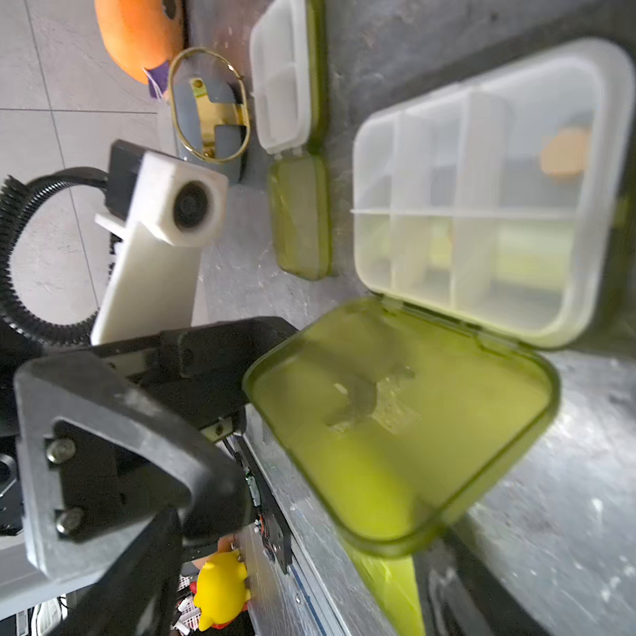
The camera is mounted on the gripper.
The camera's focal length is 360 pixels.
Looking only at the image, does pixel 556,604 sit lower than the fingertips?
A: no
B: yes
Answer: B
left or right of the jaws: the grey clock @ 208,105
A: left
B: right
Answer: A
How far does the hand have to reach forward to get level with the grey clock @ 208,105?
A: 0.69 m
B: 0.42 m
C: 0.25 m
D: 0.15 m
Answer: C
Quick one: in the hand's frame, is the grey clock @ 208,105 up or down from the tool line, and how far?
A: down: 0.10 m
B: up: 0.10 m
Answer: B
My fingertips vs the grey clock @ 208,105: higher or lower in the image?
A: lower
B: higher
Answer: A
